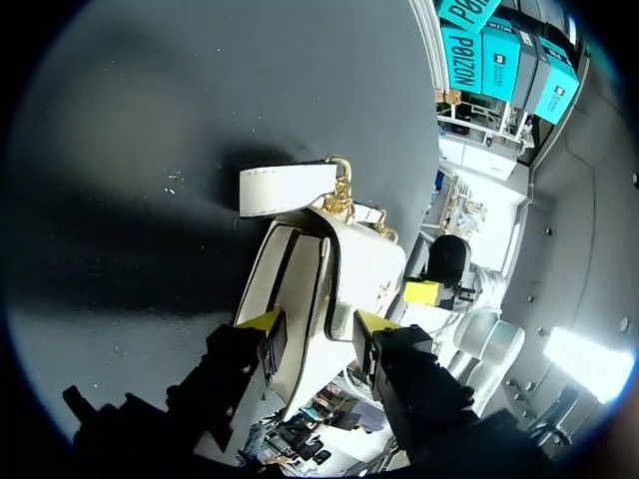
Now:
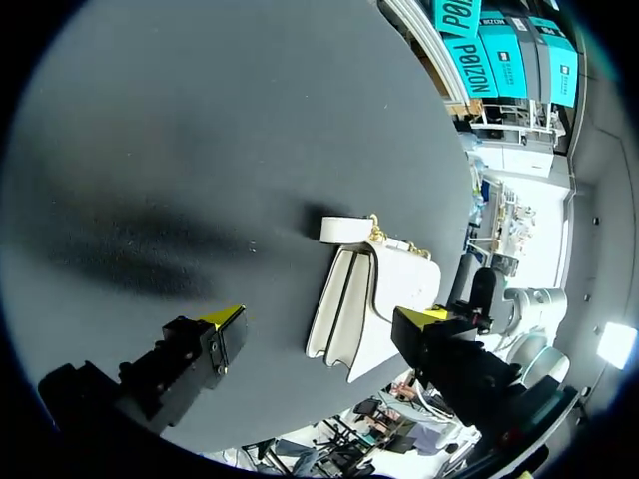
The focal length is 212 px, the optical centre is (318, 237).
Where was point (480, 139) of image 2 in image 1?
[444, 131]
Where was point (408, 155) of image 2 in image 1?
[394, 111]
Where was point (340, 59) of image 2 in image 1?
out of view
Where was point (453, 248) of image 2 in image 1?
[412, 227]
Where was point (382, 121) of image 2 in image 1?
[377, 64]
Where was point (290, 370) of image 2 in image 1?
hidden
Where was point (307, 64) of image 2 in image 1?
out of view
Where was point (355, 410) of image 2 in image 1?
hidden
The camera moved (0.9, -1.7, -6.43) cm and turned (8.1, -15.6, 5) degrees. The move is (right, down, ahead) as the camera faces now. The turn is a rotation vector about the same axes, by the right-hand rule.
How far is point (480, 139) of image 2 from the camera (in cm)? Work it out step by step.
In image 1: (444, 131)
Lens distortion: too large to triangulate
Estimated depth ≈ 249.3 cm
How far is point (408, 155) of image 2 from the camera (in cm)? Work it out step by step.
In image 1: (394, 111)
Lens distortion: too large to triangulate
Estimated depth ≈ 27.0 cm
